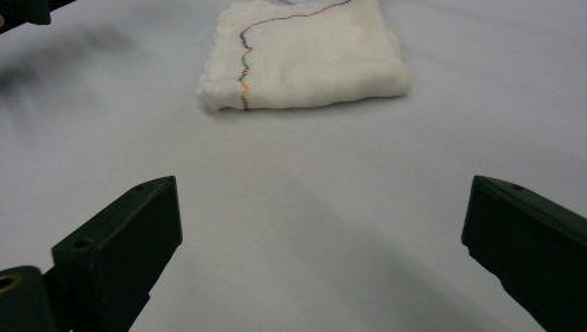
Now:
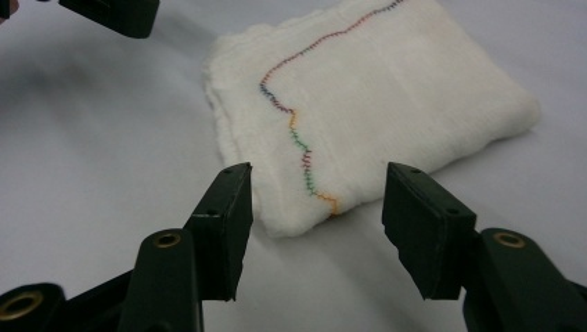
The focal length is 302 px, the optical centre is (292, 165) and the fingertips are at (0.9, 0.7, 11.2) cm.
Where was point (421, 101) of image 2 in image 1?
[329, 58]
